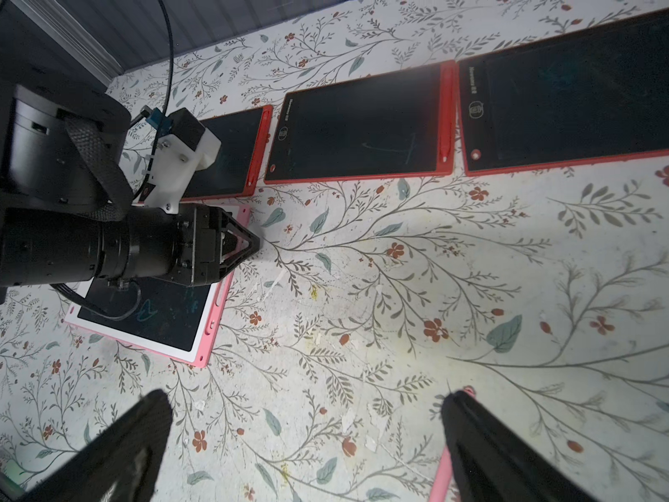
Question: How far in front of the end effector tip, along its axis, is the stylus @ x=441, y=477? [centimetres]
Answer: 5.0 centimetres

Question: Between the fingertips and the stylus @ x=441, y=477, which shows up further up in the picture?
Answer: the fingertips

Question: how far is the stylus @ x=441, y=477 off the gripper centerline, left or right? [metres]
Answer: 0.093 metres right

